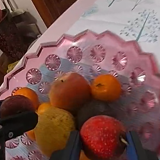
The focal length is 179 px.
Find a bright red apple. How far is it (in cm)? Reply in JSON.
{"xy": [103, 138], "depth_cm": 10.9}
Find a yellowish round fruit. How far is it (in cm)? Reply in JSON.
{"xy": [55, 130], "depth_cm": 21.0}
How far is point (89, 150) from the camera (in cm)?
11.0
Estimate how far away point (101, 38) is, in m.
0.289
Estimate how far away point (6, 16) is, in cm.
105.8
